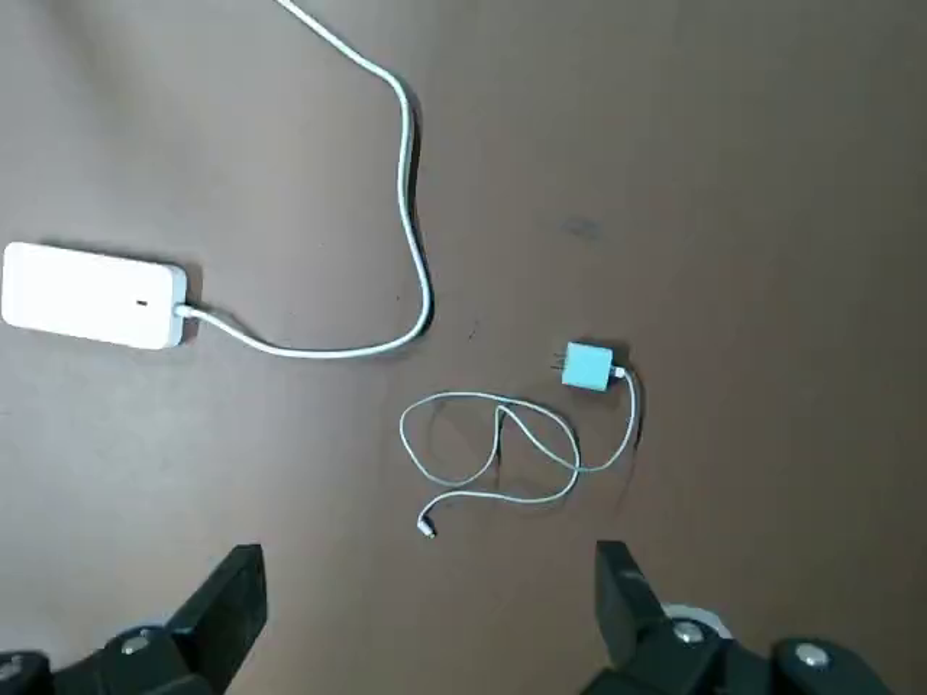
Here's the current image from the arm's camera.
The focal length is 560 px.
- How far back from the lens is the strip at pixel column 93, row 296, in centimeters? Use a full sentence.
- The estimated depth of the strip at pixel column 93, row 296 from the camera is 57.3 cm.
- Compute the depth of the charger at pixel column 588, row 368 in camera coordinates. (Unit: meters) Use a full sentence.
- The range from the camera to the charger at pixel column 588, row 368 is 0.555 m.
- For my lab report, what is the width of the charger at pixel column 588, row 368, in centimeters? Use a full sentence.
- For the charger at pixel column 588, row 368, the width is 5.0 cm.
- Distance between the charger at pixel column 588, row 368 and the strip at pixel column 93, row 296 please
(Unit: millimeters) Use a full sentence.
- The distance from the charger at pixel column 588, row 368 to the strip at pixel column 93, row 296 is 510 mm.
